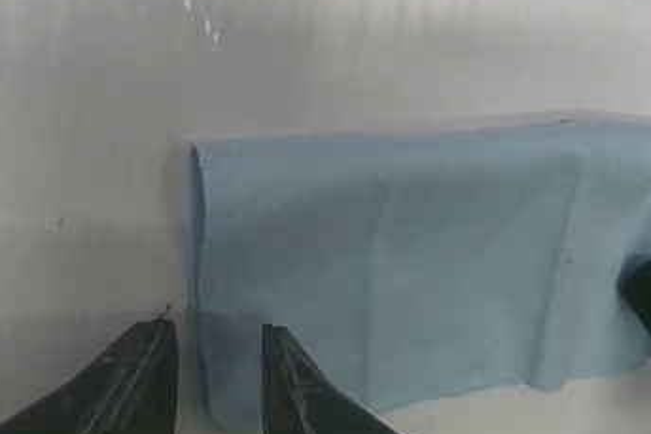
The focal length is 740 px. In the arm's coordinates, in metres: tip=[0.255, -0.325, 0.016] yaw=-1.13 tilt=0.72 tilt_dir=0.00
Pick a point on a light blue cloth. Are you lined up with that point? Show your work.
Light blue cloth: at (439, 266)
Going straight down, the gripper lands at: (203, 326)
Offset right in the picture ≈ 0.056 m
Offset up in the picture ≈ 0.008 m
Picture right, in the arm's axes = (cos(yaw), sin(yaw)) = (cos(-1.13), sin(-1.13)) = (0.427, -0.904)
Picture up, in the arm's axes = (-sin(yaw), cos(yaw)) = (0.904, 0.427)
Move = offset right × picture right + offset up × picture up = 0.056 × (0.427, -0.904) + 0.008 × (0.904, 0.427) = (0.031, -0.047) m
Goal = tip + move = (0.255, -0.325) + (0.031, -0.047) = (0.286, -0.372) m
Length of the move = √(0.031² + (-0.047)²) = 0.056 m
Lined up (within 0.02 m)? 0.056 ≥ 0.02, so no
